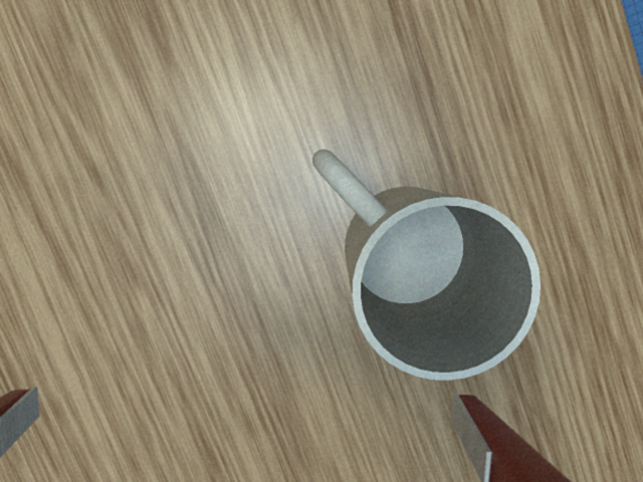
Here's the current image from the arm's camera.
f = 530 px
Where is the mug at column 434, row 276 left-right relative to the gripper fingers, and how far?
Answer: Should be 8 centimetres to the right.
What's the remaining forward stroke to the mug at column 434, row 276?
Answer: 20 centimetres or so.
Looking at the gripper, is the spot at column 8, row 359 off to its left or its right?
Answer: left
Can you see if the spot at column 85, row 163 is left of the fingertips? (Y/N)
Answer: Y
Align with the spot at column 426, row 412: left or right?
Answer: Right!
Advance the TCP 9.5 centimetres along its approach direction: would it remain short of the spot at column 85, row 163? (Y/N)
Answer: Y
